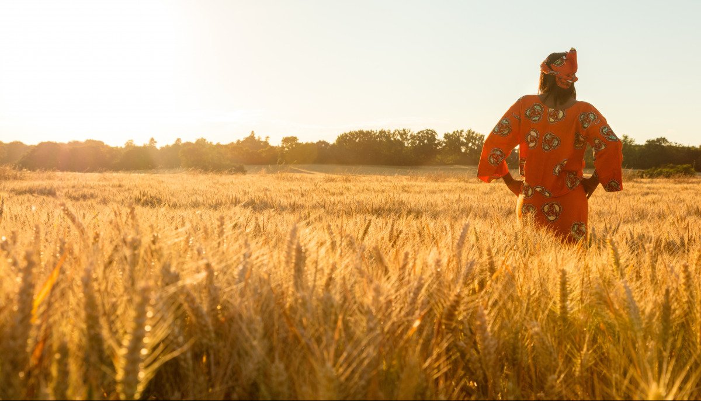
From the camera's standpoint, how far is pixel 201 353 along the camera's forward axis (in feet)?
3.08

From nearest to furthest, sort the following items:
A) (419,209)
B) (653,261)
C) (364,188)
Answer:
(653,261) < (419,209) < (364,188)

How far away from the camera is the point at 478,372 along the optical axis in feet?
3.37

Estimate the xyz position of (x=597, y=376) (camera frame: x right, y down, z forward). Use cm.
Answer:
(63, 45, 115)

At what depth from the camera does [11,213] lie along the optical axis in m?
2.71

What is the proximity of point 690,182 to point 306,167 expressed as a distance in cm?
2901

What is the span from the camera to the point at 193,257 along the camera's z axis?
3.80 ft

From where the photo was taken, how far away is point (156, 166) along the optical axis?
135 ft

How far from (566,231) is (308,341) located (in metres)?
3.09

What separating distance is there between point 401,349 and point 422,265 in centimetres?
44

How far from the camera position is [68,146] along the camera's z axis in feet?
148

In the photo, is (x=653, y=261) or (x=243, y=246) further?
(x=653, y=261)

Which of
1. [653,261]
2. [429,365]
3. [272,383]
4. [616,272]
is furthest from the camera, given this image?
[653,261]

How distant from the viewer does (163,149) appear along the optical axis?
4544cm

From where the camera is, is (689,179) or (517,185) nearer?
(517,185)

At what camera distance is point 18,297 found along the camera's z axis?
0.68 meters

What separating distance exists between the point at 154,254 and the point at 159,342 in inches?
11.4

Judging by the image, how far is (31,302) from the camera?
69cm

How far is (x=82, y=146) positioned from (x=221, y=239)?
52.9 meters

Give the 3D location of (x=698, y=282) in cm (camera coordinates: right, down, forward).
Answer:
(110, 26, 144)

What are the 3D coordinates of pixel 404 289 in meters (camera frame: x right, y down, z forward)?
(0.13, 0.21, 1.07)

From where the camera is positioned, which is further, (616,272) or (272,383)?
(616,272)

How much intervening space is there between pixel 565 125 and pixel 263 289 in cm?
307
